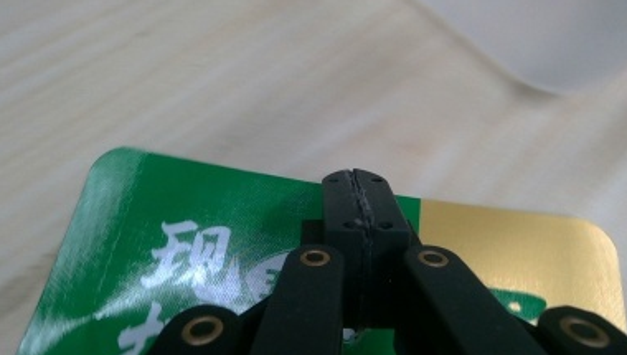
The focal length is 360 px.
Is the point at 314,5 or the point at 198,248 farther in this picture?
the point at 314,5

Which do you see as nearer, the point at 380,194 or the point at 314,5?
the point at 380,194

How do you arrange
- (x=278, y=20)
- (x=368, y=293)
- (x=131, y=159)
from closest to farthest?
(x=368, y=293), (x=131, y=159), (x=278, y=20)

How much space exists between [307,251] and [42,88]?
0.411ft

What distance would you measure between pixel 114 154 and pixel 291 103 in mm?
62

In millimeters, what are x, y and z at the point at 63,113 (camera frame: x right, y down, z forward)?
(-90, -23, 129)

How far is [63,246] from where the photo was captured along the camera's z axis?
101 millimetres

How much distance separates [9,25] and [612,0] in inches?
9.78

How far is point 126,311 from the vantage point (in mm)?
86

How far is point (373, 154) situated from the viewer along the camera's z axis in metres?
0.12

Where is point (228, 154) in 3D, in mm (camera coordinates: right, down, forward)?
(-29, -8, 124)

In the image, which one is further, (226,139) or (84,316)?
(226,139)

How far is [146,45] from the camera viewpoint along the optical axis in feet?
0.46

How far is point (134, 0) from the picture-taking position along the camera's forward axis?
148 millimetres

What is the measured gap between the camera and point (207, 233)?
93mm

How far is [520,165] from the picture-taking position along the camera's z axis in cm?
12.2

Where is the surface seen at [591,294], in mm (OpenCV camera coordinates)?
(85, 36, 107)

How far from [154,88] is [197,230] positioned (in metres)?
0.07

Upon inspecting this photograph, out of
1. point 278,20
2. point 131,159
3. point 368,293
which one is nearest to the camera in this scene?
point 368,293

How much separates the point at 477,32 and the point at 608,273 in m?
0.10

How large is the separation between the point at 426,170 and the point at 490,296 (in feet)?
0.22

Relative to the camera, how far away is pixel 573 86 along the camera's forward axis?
134 millimetres

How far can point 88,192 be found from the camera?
0.11 m
